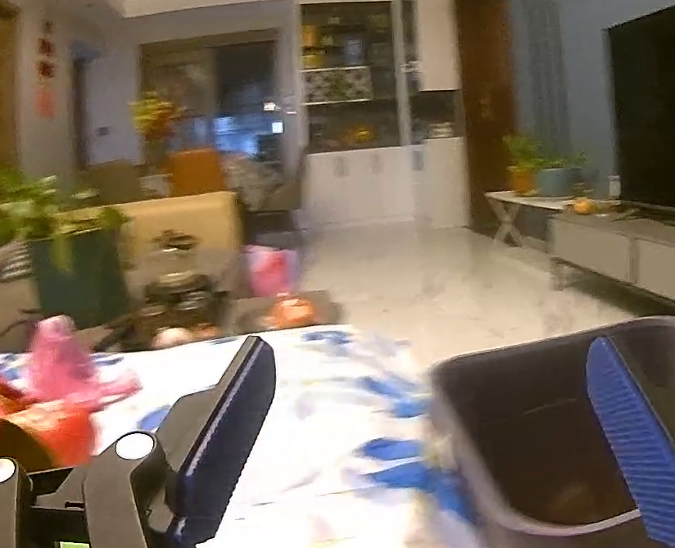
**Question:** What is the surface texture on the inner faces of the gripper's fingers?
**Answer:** Fine parallel ridges

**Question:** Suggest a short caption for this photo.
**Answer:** Gripper over a living room table

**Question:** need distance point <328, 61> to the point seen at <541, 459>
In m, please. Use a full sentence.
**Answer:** The distance of point <328, 61> from the point seen at <541, 459> is about 5.01 m.

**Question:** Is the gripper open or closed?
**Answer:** The gripper is open, with its two fingers spread wide apart.

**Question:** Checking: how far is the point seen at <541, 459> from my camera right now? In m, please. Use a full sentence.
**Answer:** The camera sees the point seen at <541, 459> at a depth of 0.39 m.

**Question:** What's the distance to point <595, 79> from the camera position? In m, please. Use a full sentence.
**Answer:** The z-distance from the camera to point <595, 79> is 2.26 m.

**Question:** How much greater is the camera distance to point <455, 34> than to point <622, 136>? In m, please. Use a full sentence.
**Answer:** The depth gap between point <622, 136> and the farther point <455, 34> is 2.32 m.

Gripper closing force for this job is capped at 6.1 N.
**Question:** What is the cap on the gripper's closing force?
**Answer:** The closing force is capped at 6.1 N.

